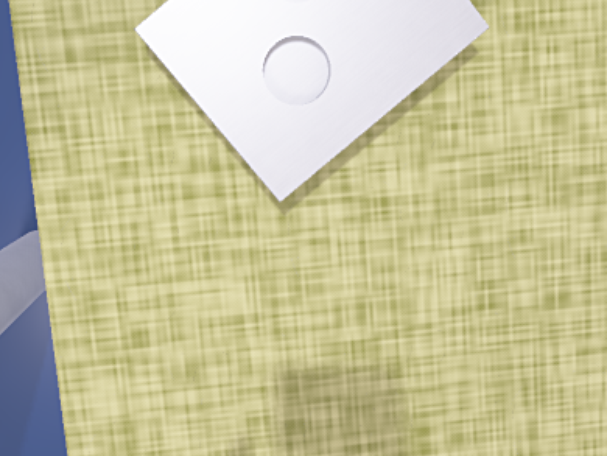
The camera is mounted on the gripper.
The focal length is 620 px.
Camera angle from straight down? ~13 degrees
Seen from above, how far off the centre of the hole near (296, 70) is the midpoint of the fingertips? ~0.091 m
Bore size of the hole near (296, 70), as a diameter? ~0.040 m
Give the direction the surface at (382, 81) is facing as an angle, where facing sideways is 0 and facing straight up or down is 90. ~90 degrees
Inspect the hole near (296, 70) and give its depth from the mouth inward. ~0.010 m
